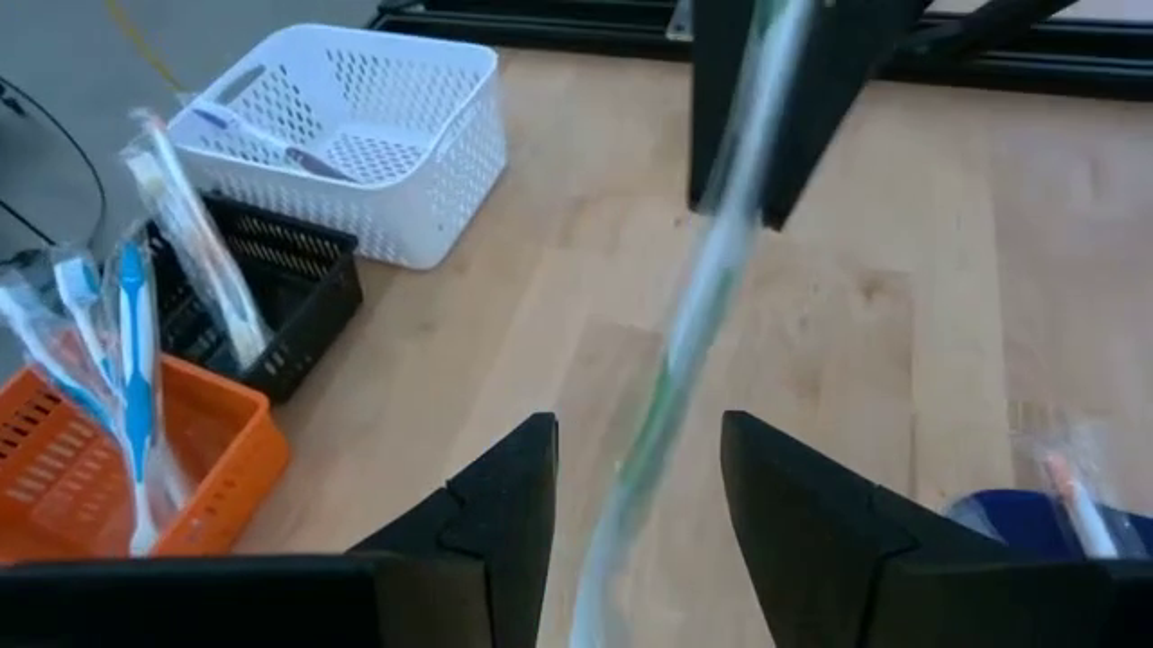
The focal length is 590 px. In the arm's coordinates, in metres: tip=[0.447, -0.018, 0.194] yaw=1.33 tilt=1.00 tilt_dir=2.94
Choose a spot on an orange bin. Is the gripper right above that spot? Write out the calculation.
Orange bin: pixel (65, 501)
Spot straight below the gripper: (632, 631)
Gap right in the image: about -0.319 m
Gap up in the image: about 0.071 m
Image right, in the arm's axes = (cos(yaw), sin(yaw)) = (cos(1.33), sin(1.33)) = (0.238, 0.971)
Image up, in the arm's axes = (-sin(yaw), cos(yaw)) = (-0.971, 0.238)
Move = gap right * image right + gap up * image up = -0.319 * (0.238, 0.971) + 0.071 * (-0.971, 0.238) = (-0.145, -0.293) m
New position = tip + move = (0.447, -0.018) + (-0.145, -0.293) = (0.302, -0.311) m
Length of the move = sqrt((-0.145)^2 + (-0.293)^2) = 0.327 m
Lined up (within 0.02 m)? 0.327 >= 0.02, so no
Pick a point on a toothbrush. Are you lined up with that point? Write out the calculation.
Toothbrush: pixel (137, 308)
Spot straight below the gripper: (632, 631)
Gap right in the image: about -0.257 m
Gap up in the image: about 0.146 m
Image right, in the arm's axes = (cos(yaw), sin(yaw)) = (cos(1.33), sin(1.33)) = (0.238, 0.971)
Image up, in the arm's axes = (-sin(yaw), cos(yaw)) = (-0.971, 0.238)
Move = gap right * image right + gap up * image up = -0.257 * (0.238, 0.971) + 0.146 * (-0.971, 0.238) = (-0.203, -0.215) m
New position = tip + move = (0.447, -0.018) + (-0.203, -0.215) = (0.244, -0.233) m
Length of the move = sqrt((-0.203)^2 + (-0.215)^2) = 0.296 m
Lined up (within 0.02 m)? 0.296 >= 0.02, so no
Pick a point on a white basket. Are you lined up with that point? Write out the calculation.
White basket: pixel (382, 99)
Spot straight below the gripper: (632, 631)
Gap right in the image: about -0.182 m
Gap up in the image: about 0.381 m
Image right, in the arm's axes = (cos(yaw), sin(yaw)) = (cos(1.33), sin(1.33)) = (0.238, 0.971)
Image up, in the arm's axes = (-sin(yaw), cos(yaw)) = (-0.971, 0.238)
Move = gap right * image right + gap up * image up = -0.182 * (0.238, 0.971) + 0.381 * (-0.971, 0.238) = (-0.413, -0.086) m
New position = tip + move = (0.447, -0.018) + (-0.413, -0.086) = (0.034, -0.104) m
Length of the move = sqrt((-0.413)^2 + (-0.086)^2) = 0.422 m
Lined up (within 0.02 m)? 0.422 >= 0.02, so no
